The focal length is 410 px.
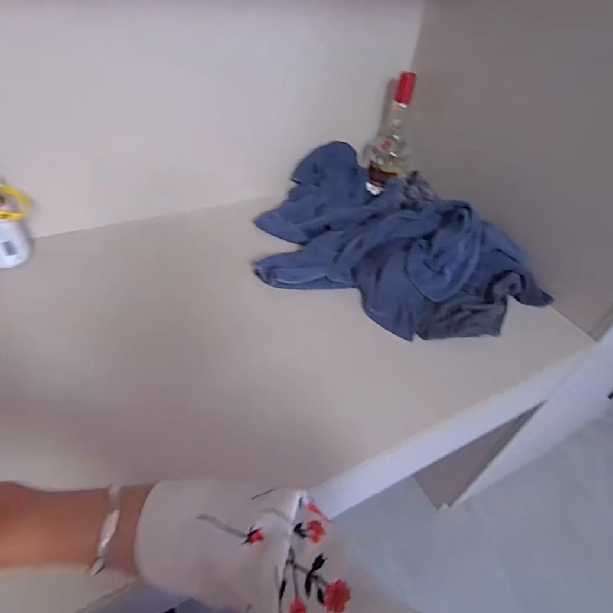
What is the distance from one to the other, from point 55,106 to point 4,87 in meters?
0.070

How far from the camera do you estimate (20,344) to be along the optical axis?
586 millimetres

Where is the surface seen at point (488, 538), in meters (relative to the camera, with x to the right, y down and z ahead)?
(0.523, 0.669, 1.174)

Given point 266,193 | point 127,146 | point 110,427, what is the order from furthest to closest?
point 266,193, point 127,146, point 110,427

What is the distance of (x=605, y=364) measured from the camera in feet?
4.047

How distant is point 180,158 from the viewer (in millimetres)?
796

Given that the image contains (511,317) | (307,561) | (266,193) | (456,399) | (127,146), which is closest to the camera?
(307,561)

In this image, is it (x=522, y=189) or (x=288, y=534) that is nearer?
(x=288, y=534)

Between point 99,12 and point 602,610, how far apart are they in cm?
178.8

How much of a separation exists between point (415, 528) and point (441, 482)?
0.154 m

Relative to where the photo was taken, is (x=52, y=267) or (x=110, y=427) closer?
(x=110, y=427)

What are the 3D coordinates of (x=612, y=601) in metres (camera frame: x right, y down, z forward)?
(0.835, 0.804, 1.112)

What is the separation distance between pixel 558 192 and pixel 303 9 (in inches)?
21.82

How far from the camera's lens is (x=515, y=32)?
27.69 inches

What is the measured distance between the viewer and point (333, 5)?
0.735 meters

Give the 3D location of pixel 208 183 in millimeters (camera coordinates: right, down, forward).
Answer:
(-197, -248, 823)

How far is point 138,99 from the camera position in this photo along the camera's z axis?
0.735 meters

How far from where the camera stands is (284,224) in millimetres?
786

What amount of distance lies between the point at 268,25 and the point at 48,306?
622mm

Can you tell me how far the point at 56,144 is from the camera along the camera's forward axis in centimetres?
69.3

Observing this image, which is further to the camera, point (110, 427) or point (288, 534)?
point (110, 427)

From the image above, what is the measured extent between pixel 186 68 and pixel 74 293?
0.452 meters

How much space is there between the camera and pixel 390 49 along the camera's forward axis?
0.793 meters
